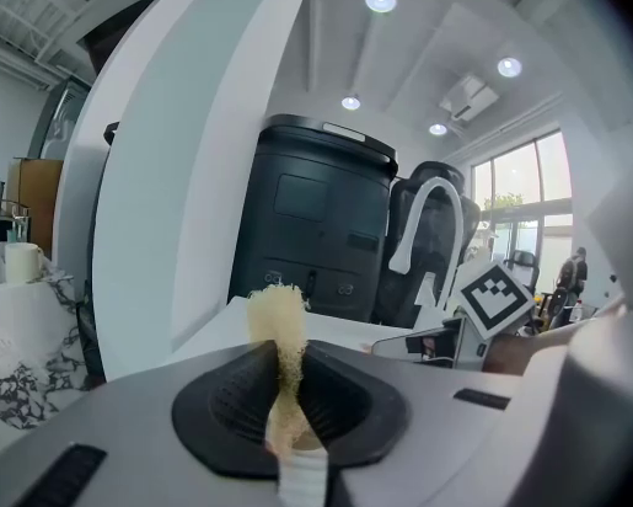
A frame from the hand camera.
Give me the range from the camera to the spot at pixel (419, 105). Measure in centimeters.
Approximately 469.7 centimetres
Give me the range from the camera to the sponge seen at (278, 319). Measure in centimeters.
Approximately 9.8 centimetres
Give me the range from the camera to the spot at pixel (365, 308). Measure in centimeters.
Approximately 63.9 centimetres
Give me the range from the camera to the spot at pixel (318, 174). Measure in centimeters.
Approximately 54.0 centimetres
Give me the range from the camera to the spot at pixel (240, 330). Measure in centimeters.
Approximately 31.5 centimetres
Give me the range from the camera to the spot at pixel (169, 106). Measure in centimeters.
Approximately 18.6 centimetres
Would you say the spot at pixel (173, 294) lies more than 10 centimetres from where the camera is?
Yes
Where along the depth axis is the spot at pixel (252, 372), counting from the camera (centimeters)?
Approximately 7.5 centimetres
